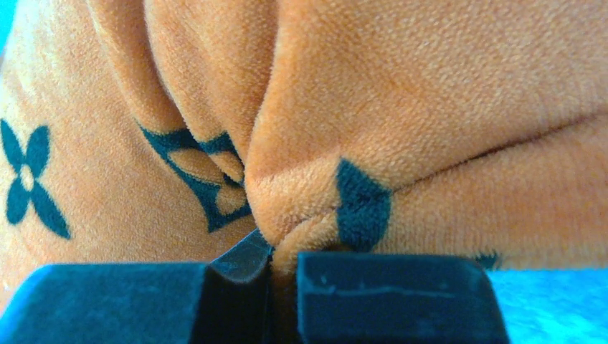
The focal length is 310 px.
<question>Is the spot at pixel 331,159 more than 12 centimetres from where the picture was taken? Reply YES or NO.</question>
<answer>NO</answer>
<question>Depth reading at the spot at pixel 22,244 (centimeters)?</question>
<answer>approx. 14.0 centimetres</answer>
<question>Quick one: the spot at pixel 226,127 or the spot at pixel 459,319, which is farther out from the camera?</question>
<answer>the spot at pixel 226,127</answer>
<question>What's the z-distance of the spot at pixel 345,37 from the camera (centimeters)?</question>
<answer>approx. 6.6 centimetres</answer>
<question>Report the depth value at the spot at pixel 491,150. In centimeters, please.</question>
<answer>approx. 6.9 centimetres</answer>
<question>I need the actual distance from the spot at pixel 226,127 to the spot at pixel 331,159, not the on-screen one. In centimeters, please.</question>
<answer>approx. 3.7 centimetres</answer>
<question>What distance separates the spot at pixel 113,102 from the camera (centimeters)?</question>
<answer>approx. 11.5 centimetres</answer>
